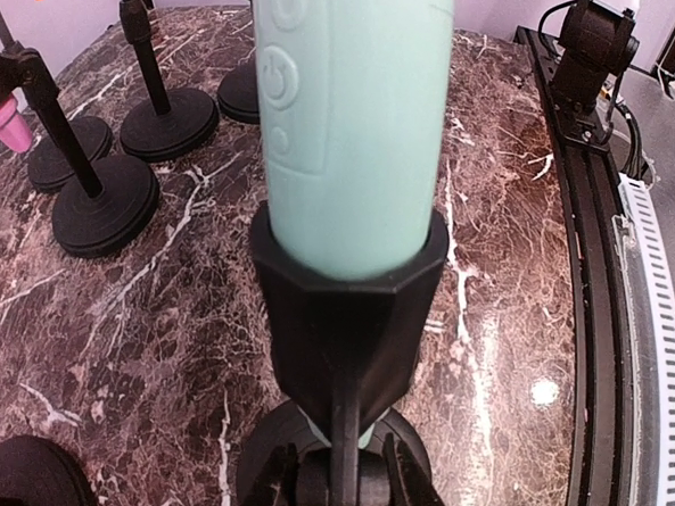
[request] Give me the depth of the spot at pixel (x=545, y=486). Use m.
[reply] 0.203m
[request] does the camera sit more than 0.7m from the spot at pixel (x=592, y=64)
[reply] no
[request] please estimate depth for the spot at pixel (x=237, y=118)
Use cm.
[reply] 37.6cm
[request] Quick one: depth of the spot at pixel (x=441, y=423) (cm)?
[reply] 23.0cm
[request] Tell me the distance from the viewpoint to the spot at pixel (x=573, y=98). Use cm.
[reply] 38.9cm
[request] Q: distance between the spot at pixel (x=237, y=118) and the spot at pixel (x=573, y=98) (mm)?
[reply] 392mm
